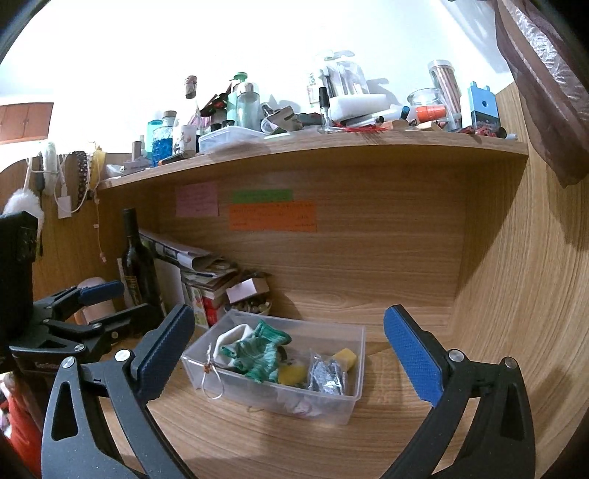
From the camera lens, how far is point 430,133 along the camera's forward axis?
0.17m

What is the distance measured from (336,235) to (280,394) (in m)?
0.32

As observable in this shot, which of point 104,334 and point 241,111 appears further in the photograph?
point 241,111

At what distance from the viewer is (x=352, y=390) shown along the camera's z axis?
28.8 cm

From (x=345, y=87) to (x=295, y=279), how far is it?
41.5 centimetres

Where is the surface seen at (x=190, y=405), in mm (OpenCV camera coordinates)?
(-151, 250, 262)

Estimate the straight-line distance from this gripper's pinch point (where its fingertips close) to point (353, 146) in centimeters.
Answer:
17.0

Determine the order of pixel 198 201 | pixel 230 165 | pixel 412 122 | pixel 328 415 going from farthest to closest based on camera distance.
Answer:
1. pixel 198 201
2. pixel 230 165
3. pixel 328 415
4. pixel 412 122

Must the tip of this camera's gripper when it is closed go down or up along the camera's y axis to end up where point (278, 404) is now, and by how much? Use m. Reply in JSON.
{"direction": "down", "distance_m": 0.176}

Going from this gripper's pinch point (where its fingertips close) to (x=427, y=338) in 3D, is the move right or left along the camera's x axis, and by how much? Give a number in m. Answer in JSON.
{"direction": "right", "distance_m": 0.056}

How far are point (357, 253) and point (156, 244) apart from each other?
43.3 centimetres

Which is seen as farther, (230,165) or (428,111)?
(230,165)

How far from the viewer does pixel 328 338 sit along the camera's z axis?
37.2 centimetres

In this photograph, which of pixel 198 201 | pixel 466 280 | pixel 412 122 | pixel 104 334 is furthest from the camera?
pixel 198 201

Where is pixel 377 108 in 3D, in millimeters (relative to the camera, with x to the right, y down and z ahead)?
(121, -186, 251)

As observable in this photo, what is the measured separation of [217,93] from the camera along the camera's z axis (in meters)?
0.46

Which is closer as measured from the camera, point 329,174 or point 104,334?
point 104,334

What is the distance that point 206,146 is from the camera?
244 millimetres

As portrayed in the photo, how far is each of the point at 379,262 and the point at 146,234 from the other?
52.3 centimetres

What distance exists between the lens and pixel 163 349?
0.242 feet

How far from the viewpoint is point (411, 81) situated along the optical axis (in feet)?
1.05

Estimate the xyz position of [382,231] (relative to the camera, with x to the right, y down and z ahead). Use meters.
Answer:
(0.185, -0.025, 0.421)

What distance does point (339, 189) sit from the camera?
42.9 cm

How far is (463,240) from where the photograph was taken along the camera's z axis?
35.6 centimetres

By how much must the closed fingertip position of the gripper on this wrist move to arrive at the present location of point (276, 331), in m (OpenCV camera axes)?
(-0.019, 0.094, 0.193)

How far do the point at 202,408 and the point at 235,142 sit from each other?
372 mm

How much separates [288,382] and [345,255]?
27.3cm
